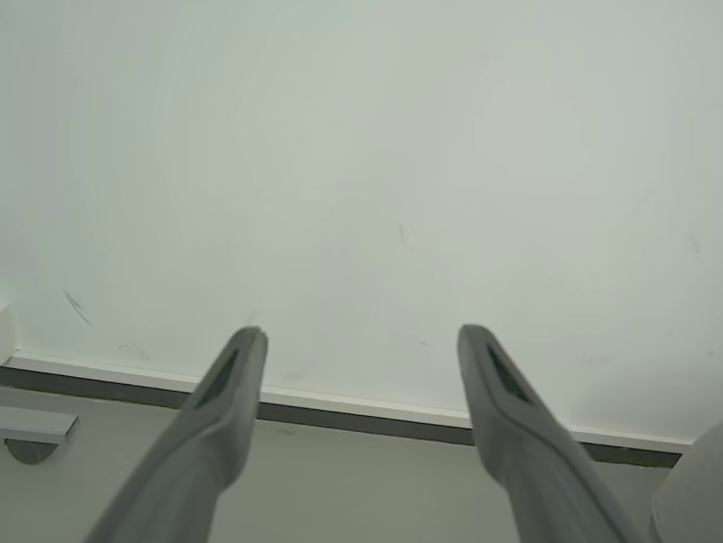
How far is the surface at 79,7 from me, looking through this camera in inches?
approx. 21.8 inches
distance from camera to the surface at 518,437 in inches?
approx. 3.0 inches
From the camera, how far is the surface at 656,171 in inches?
approx. 25.9 inches
